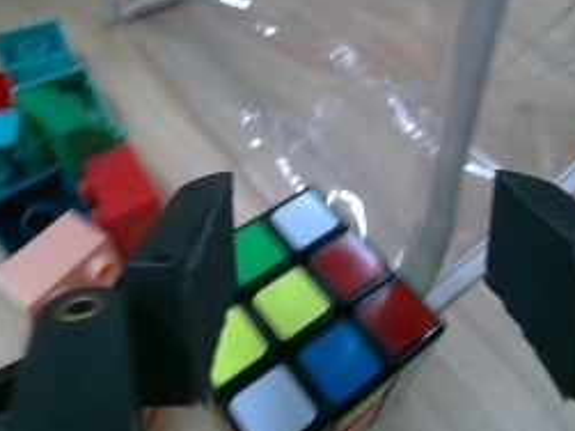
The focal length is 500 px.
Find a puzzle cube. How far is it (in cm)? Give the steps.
Position in the image: (328, 338)
Edges: (220, 406), (378, 257)
Size in the image = √((378 - 220)² + (406 - 257)²) = 217 px
Physical size ≈ 5.6 cm
Depth = focal length · physical size / size in the image = 500 · 5.6 / 217 = 12.9 cm
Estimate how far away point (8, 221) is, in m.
0.181
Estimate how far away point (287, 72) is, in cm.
27.2
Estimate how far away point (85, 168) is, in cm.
18.3
